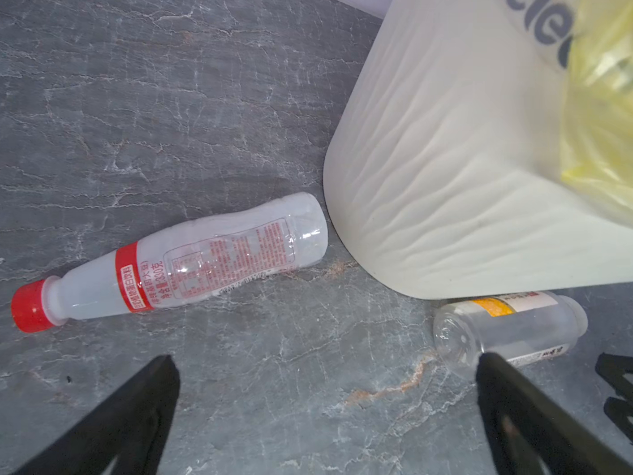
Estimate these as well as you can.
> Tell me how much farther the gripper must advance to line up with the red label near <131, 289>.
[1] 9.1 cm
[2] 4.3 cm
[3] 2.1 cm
[1] 9.1 cm
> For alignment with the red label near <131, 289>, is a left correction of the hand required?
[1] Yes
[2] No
[1] Yes
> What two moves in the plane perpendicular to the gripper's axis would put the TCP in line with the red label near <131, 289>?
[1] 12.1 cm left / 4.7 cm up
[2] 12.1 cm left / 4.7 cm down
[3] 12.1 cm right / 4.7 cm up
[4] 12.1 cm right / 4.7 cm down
[2] 12.1 cm left / 4.7 cm down
